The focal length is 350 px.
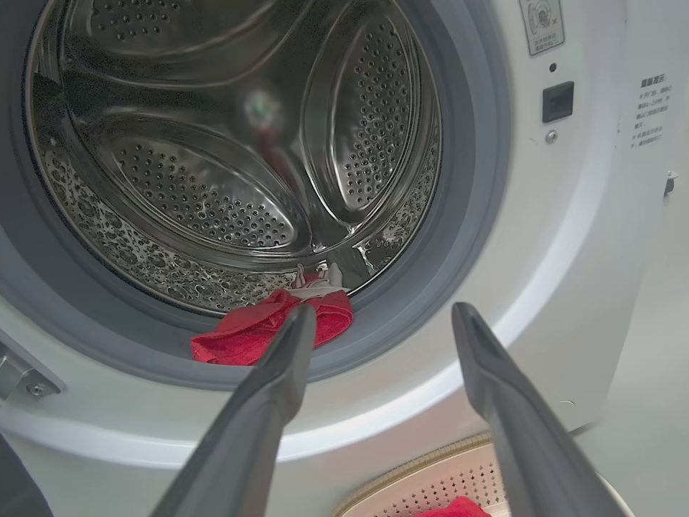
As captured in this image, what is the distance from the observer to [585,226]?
0.246 meters

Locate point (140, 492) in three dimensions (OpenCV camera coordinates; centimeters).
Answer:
(-17.8, 20.3, 30.4)

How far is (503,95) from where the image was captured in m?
0.200

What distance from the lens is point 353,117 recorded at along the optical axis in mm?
519

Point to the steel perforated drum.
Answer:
(204, 194)

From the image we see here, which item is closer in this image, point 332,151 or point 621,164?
point 621,164

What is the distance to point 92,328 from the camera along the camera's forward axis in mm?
233

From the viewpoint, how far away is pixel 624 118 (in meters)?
0.205

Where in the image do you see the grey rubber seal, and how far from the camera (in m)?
(419, 301), 0.277 m

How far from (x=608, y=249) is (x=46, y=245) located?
0.394 meters

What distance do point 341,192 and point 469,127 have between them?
37.5 centimetres

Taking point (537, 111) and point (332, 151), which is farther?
point (332, 151)

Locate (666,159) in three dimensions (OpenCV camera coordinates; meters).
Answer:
(0.230, -0.072, 0.228)

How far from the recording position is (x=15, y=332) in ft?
0.722

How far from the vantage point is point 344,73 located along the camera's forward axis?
1.580 ft

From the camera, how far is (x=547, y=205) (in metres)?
0.239

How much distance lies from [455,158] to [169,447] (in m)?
0.310

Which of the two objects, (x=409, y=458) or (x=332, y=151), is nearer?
(x=409, y=458)

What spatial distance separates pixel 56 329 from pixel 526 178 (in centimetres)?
31.8
